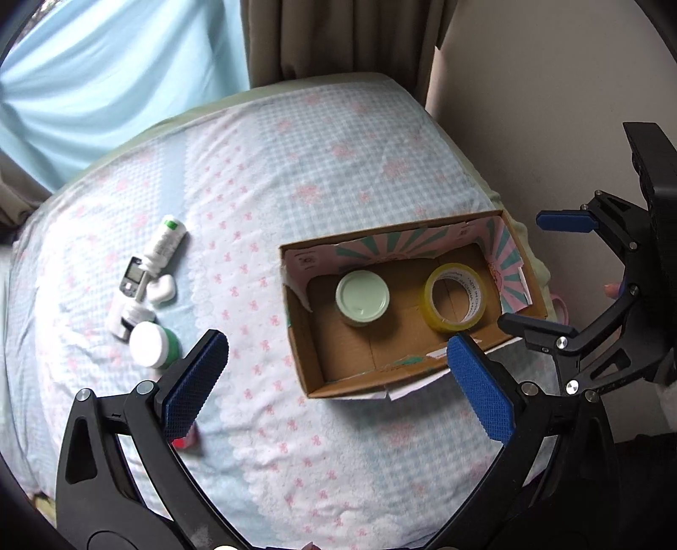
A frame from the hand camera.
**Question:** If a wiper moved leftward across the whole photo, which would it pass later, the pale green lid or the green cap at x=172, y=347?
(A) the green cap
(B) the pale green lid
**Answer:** (A)

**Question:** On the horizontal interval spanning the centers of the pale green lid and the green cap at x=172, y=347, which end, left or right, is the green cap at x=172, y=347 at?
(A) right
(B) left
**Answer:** (B)

